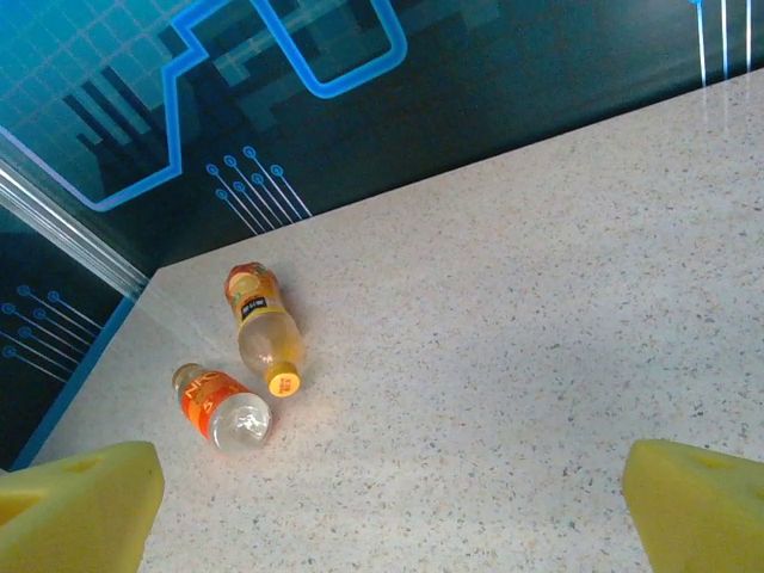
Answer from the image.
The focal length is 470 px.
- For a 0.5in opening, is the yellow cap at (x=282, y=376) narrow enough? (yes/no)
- No
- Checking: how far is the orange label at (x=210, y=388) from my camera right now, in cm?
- 43.7cm
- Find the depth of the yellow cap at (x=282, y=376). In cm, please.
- 42.5cm
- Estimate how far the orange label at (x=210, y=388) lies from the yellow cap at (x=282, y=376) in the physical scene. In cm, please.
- 7.3cm
